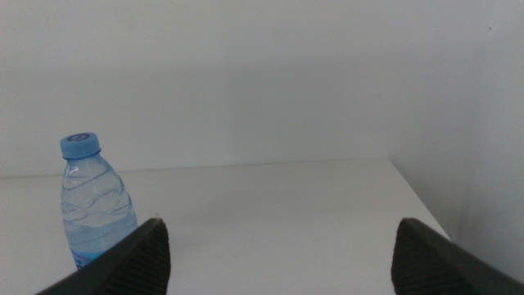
Left/right offset of the bottle with respect to the end effector? Report lengths in cm. A rough figure will do.
Answer:
left by 16cm
Give the along-axis distance from the fingertip plane to the bottle. Report lengths in cm. A rough figure will do.
Answer:
about 20cm
